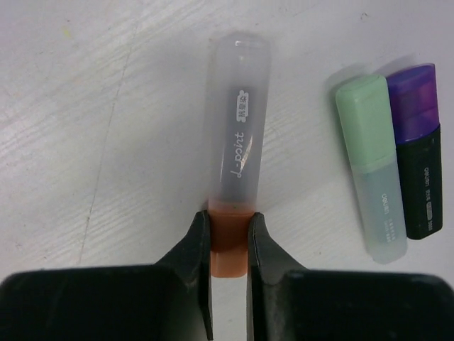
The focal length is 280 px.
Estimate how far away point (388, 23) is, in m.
0.134
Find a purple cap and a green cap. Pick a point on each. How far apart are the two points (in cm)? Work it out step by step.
Purple cap: at (412, 87), depth ≈ 13.2 cm
Green cap: at (363, 99), depth ≈ 12.8 cm
Gap in the image plane ≈ 2.7 cm
Depth gap = 13.2 − 12.8 = 0.4 cm
Straight-line distance = √(gap in the image plane² + depth gap²) = √(2.7² + 0.4²) = 2.7 cm
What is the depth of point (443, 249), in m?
0.199
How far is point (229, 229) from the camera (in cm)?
13.7
